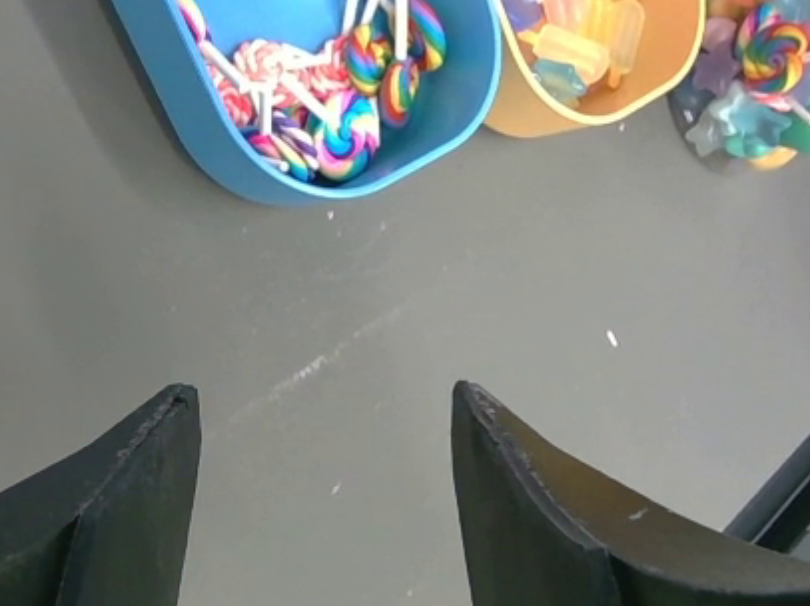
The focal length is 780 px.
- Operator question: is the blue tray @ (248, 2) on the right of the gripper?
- no
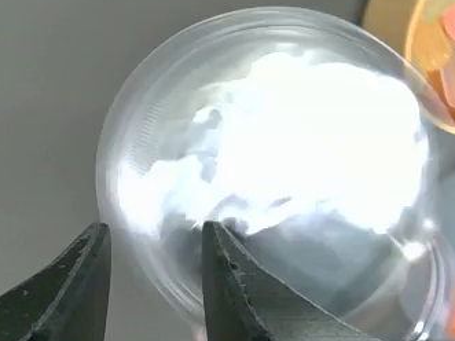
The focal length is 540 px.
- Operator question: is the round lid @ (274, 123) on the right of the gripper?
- yes
